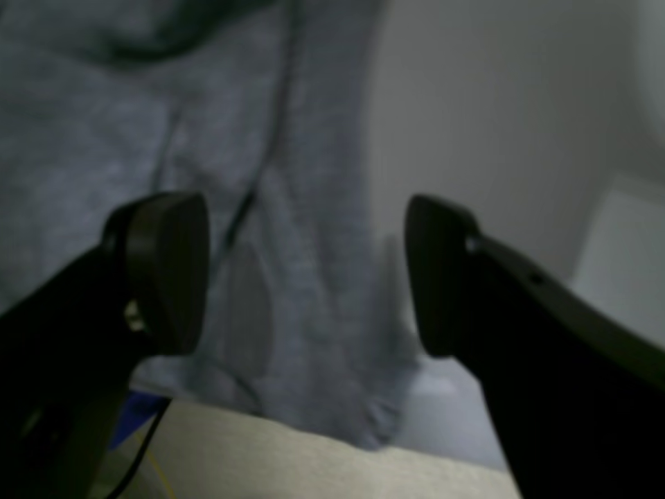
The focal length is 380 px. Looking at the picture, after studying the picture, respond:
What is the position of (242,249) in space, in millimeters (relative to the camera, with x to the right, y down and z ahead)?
(-40, 0, 163)

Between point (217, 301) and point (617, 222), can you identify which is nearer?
point (617, 222)

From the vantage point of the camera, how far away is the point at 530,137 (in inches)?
4.68

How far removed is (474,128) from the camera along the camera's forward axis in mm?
123

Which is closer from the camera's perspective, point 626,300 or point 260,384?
point 626,300

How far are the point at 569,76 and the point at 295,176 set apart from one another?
3.57 inches

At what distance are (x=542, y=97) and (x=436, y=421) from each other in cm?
11.9

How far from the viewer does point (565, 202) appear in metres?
0.120

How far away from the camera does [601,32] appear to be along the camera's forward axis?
108 millimetres

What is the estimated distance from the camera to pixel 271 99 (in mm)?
141

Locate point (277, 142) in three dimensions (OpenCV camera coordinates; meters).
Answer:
(-0.021, -0.041, 0.145)

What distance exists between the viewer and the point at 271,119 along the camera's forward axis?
0.470 ft

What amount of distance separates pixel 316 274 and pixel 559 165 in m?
0.090

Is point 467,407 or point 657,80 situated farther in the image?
point 467,407

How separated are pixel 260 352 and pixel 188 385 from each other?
5.2cm

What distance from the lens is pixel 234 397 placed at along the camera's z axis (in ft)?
0.615

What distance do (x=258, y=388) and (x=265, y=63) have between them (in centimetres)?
14.2

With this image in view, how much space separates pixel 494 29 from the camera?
0.376ft

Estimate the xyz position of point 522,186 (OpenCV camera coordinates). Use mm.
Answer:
(59, -20, 123)

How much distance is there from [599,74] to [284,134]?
98 millimetres

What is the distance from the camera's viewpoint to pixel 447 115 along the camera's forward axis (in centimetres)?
12.4
